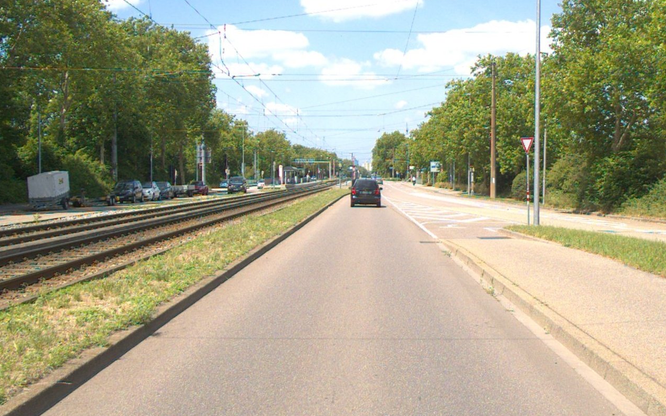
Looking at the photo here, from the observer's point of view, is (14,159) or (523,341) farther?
(14,159)

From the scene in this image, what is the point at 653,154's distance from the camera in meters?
44.5

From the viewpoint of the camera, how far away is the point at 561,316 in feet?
28.2

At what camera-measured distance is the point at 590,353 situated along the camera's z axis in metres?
7.23

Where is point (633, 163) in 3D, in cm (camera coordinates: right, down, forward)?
(1635, -231, 4517)

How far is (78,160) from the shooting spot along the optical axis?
68877mm

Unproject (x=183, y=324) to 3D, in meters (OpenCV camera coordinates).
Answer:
(-1.54, 1.14, 8.98)

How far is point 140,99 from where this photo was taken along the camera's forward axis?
76869 mm

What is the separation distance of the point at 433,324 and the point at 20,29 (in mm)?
48705

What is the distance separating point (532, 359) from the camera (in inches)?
283

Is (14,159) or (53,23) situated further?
(14,159)

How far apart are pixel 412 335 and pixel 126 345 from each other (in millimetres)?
2668

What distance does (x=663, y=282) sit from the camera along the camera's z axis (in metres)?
10.7

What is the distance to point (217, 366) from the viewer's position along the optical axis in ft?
22.9

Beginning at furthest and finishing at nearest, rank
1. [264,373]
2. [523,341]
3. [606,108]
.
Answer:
1. [606,108]
2. [523,341]
3. [264,373]

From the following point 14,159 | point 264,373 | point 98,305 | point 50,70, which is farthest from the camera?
point 14,159

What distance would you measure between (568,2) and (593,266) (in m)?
34.9

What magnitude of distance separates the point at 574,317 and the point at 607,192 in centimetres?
3892

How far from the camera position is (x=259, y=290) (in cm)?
1179

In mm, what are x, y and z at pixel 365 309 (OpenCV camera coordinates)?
(386, 1136, 10024)

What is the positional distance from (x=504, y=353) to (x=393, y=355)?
3.25ft

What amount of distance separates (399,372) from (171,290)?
13.5 feet

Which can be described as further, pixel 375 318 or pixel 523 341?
pixel 375 318
